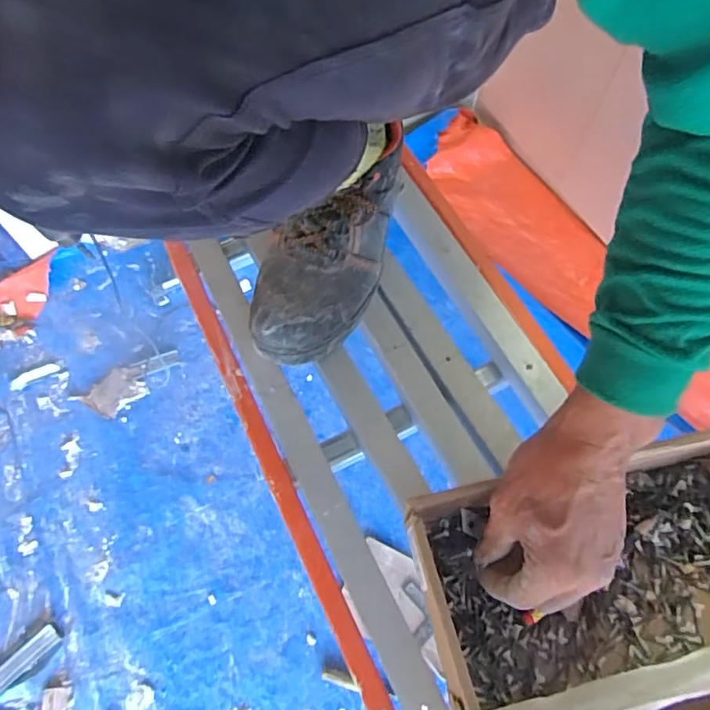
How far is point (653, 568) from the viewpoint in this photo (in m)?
0.46

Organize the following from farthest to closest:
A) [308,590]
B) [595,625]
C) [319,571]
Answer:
1. [308,590]
2. [319,571]
3. [595,625]

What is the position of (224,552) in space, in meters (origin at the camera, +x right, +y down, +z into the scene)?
(-0.362, 0.542, 1.548)

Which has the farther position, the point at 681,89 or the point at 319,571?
the point at 319,571

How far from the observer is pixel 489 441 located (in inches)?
20.65

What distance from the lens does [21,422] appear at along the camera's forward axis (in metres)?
1.70

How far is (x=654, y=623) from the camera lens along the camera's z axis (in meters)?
0.45

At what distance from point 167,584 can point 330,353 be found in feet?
4.06

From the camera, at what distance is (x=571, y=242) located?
6.708ft

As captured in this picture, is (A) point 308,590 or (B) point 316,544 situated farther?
(A) point 308,590

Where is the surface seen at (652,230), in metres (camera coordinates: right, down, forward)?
(0.165, -0.070, 0.318)

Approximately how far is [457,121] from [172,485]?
1617mm

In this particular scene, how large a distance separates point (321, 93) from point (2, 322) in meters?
1.97

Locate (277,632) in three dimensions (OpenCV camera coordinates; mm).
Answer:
(-200, 711, 1455)

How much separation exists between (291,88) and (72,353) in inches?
70.04

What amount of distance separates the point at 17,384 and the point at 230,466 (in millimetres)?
743

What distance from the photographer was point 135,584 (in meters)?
1.51

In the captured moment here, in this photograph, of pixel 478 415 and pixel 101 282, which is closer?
pixel 478 415

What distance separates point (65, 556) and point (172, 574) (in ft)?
1.02

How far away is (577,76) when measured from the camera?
64.74 inches

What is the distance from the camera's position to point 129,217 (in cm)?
23.7

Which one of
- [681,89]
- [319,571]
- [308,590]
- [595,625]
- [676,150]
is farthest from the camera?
[308,590]

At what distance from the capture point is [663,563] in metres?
0.46
